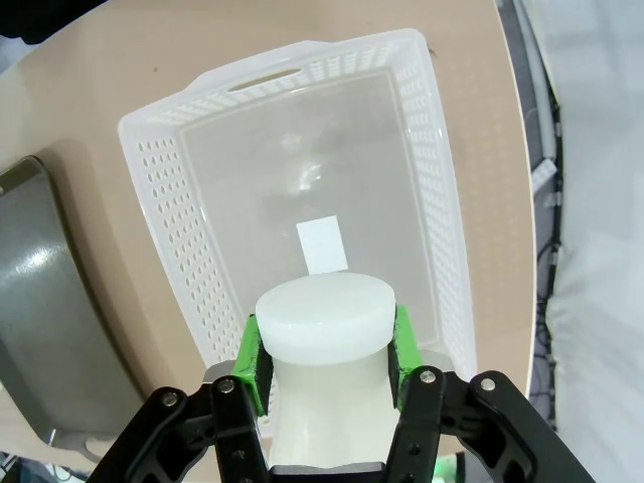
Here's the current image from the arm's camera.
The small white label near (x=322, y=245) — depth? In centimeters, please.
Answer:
32.2 cm
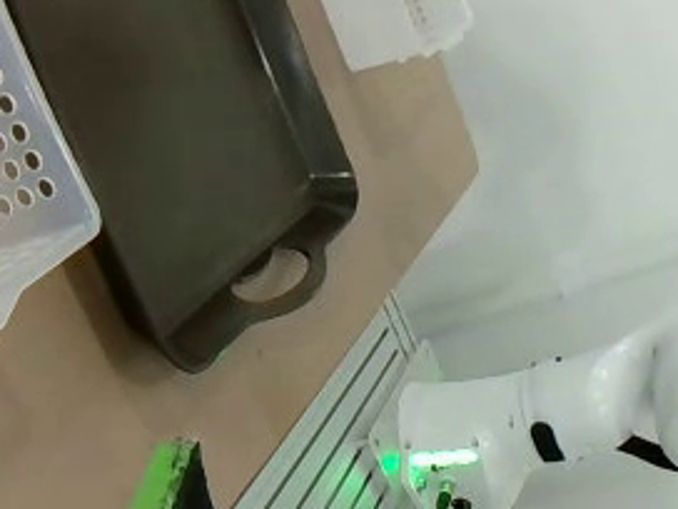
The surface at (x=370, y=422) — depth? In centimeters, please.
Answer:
99.2 cm
